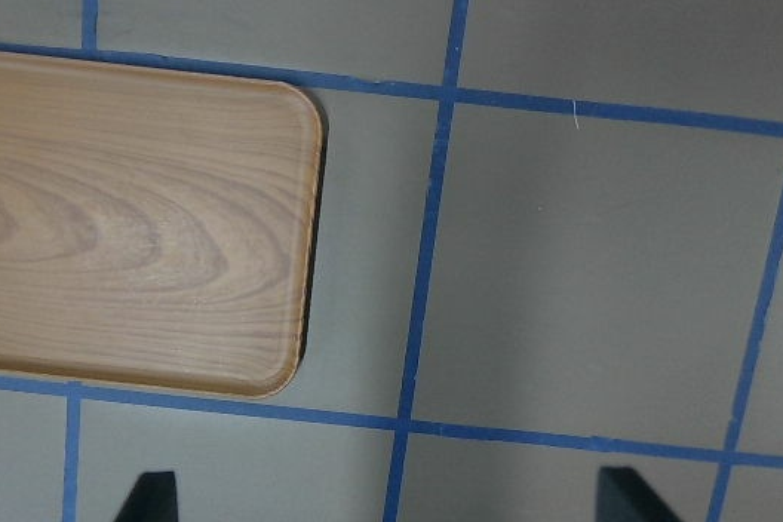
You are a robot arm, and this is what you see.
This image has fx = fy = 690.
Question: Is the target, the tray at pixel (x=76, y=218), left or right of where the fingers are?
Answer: Going by the photo, left.

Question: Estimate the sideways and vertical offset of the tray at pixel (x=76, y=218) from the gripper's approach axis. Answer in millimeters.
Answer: Move 189mm to the left and 38mm up.

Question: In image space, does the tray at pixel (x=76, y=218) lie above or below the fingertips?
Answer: In the picture, the tray at pixel (x=76, y=218) is above the fingertips.

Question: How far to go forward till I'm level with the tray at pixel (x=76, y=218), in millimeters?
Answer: 325mm in the pointing direction.

